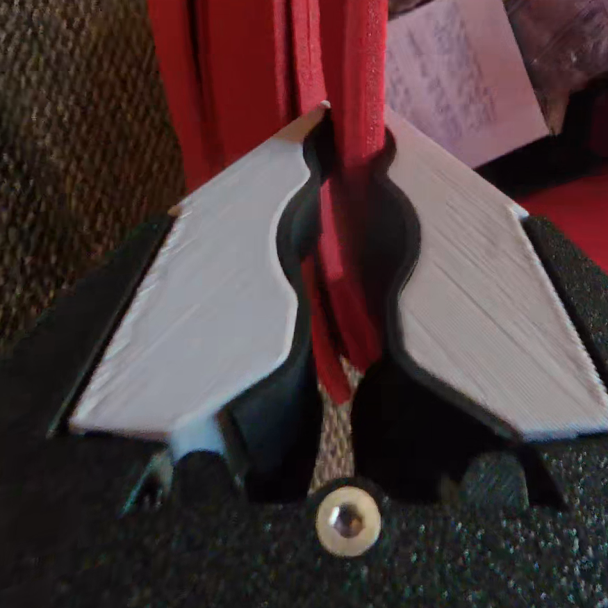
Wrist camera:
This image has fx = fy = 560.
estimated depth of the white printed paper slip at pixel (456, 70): 23.6 cm
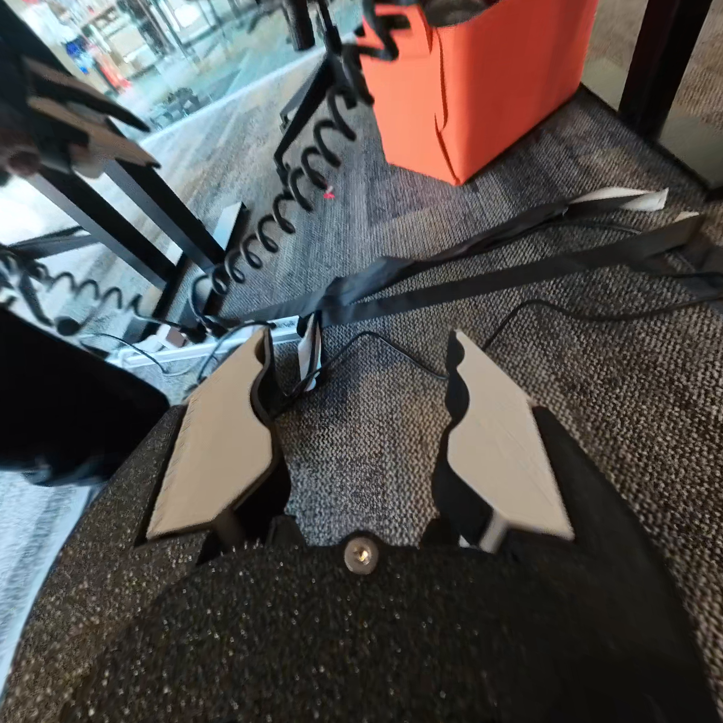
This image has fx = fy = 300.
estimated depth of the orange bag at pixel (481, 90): 55.9 cm
